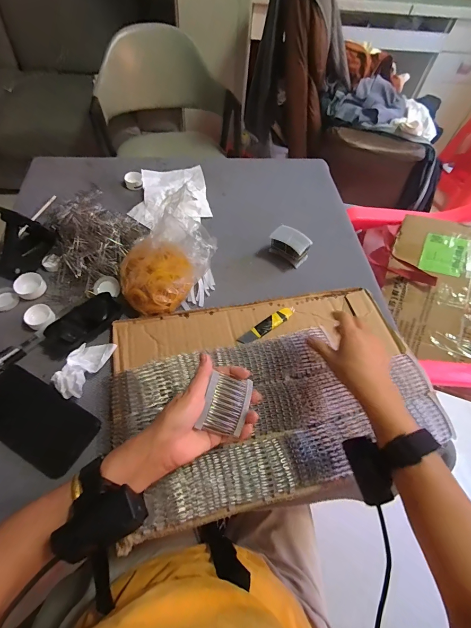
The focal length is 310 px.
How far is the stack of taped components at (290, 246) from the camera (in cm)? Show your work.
Edge pixels: (271, 233), (307, 258)
True size across the line of sight ~ 8.1 cm
Size in the image = sqrt((307 - 271)**2 + (258 - 233)**2) = 44 px
Depth = focal length * true size / size in the image = 310 * 8.1 / 44 = 57.1 cm
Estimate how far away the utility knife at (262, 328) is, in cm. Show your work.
Edge pixels: (241, 343), (292, 308)
True size across the line of sight ~ 10.0 cm
Size in the image = sqrt((292 - 241)**2 + (343 - 308)**2) = 62 px
Depth = focal length * true size / size in the image = 310 * 10.0 / 62 = 50.0 cm
